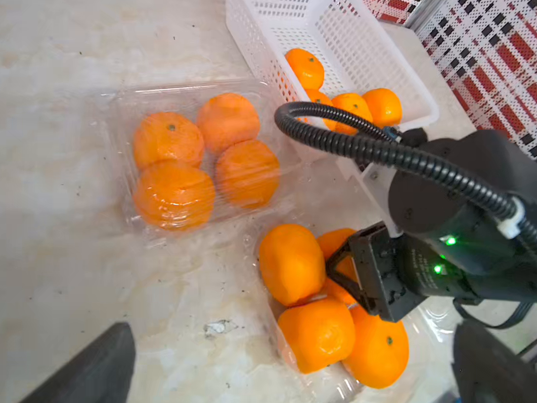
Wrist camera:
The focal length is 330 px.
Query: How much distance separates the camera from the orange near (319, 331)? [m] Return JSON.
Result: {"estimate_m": 0.289}
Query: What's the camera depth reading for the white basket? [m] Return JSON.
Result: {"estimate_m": 0.624}
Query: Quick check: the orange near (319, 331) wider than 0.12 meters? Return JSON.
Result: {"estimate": false}
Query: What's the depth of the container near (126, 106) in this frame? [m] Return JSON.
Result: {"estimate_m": 0.396}
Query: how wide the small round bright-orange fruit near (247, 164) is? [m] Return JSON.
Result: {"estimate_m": 0.071}
